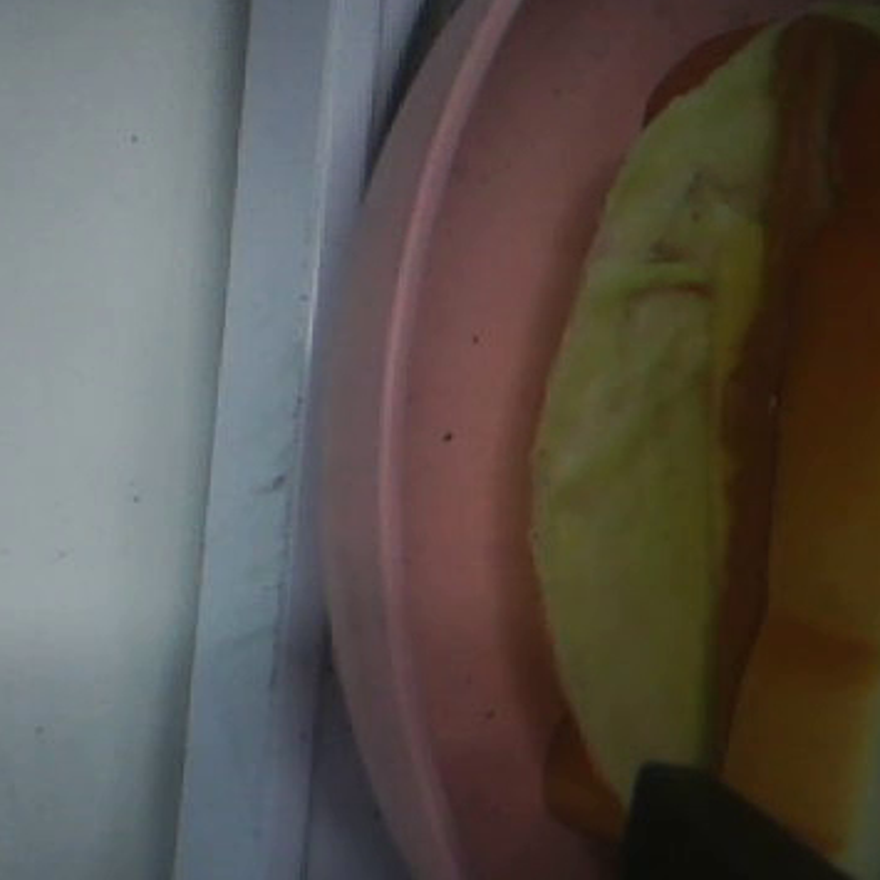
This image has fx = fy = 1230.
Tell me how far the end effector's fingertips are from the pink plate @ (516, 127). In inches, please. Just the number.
4.6

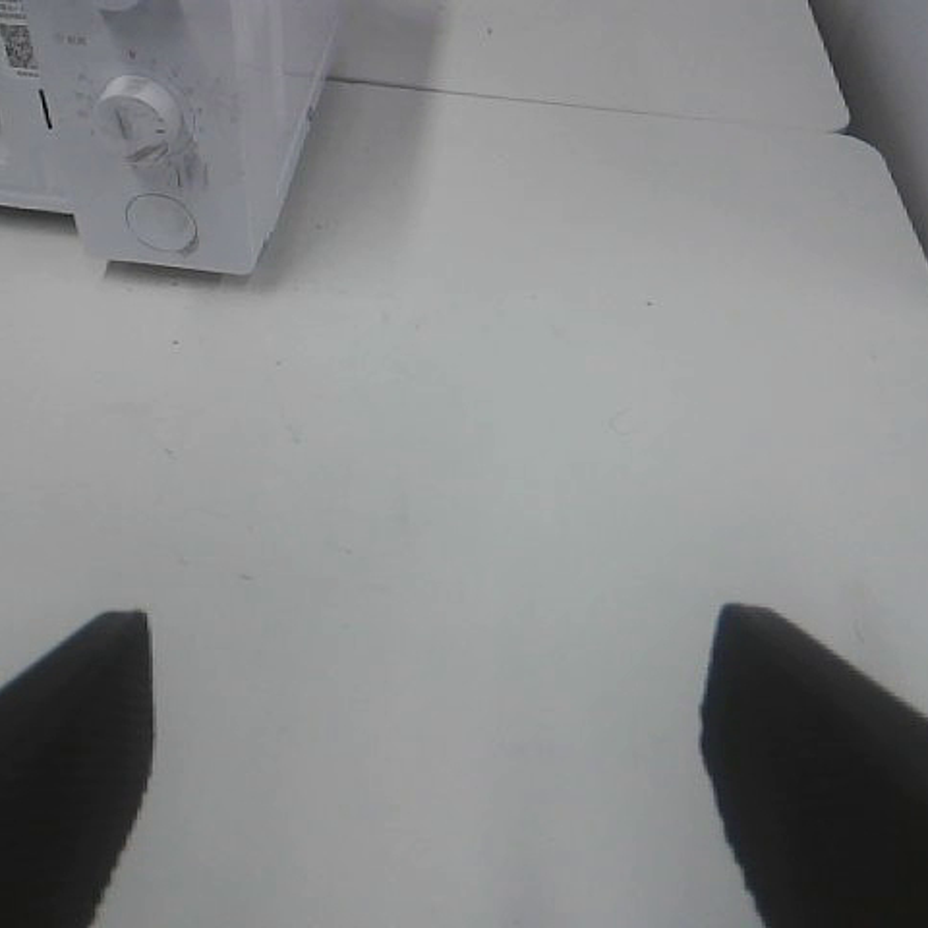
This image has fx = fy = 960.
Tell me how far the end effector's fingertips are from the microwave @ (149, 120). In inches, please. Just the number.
15.1

